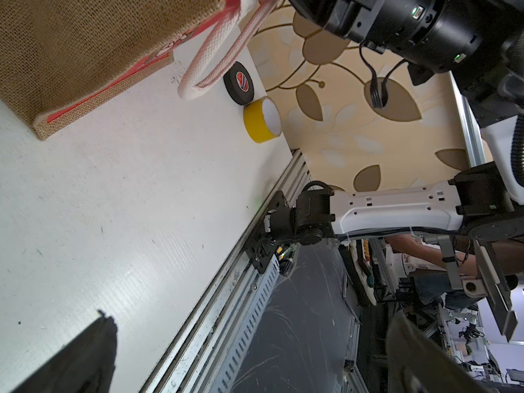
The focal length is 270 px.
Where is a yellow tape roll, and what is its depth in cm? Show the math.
Pixel: (262, 119)
Opposite edges: (254, 101), (270, 139)
Span in pixels = sqrt((270 - 254)**2 + (139 - 101)**2) = 41 px
Actual span ~ 8.6 cm
Depth = focal length * actual span / span in pixels = 270 * 8.6 / 41 = 56.6 cm
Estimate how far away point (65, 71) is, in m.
0.24
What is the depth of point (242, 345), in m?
0.44
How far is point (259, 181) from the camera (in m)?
0.60
